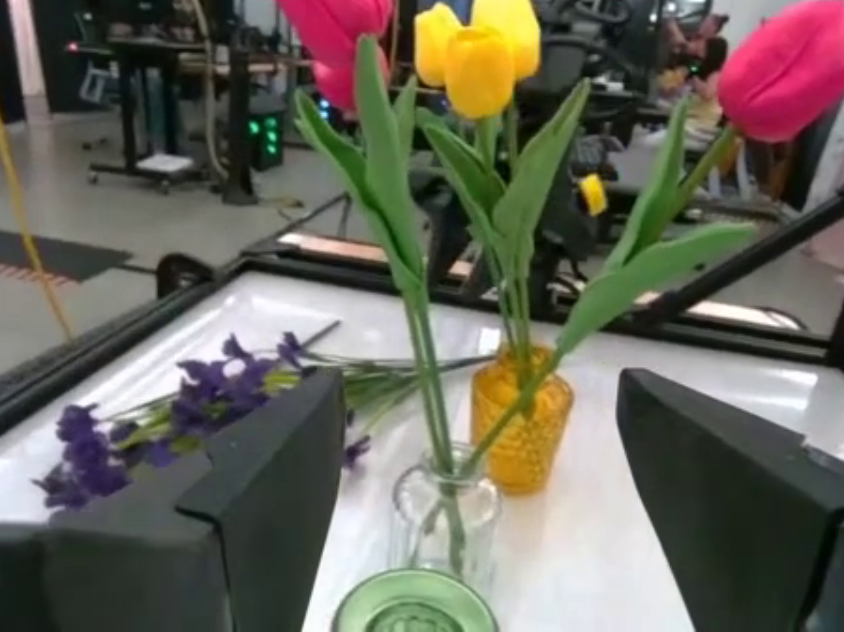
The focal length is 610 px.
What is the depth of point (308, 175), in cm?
508.2
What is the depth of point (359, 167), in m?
0.238
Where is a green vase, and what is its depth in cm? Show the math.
Pixel: (407, 601)
Opposite edges: (344, 601), (482, 601)
Apparent size = 482 - 344 = 138 px
True size ~ 4.5 cm
Distance from the camera = focal length * true size / apparent size = 610 * 4.5 / 138 = 19.9 cm
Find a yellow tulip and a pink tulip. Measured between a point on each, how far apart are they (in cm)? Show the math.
Yellow tulip: at (479, 77), depth ~ 27.7 cm
Pink tulip: at (790, 72), depth ~ 19.6 cm
Offset in the image plane ~ 9.8 cm
Depth offset = 27.7 - 19.6 = 8.1 cm
Total distance = sqrt(offset in the image plane**2 + depth offset**2) = sqrt(9.8**2 + 8.1**2) = 12.7 cm
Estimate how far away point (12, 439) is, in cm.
44.6
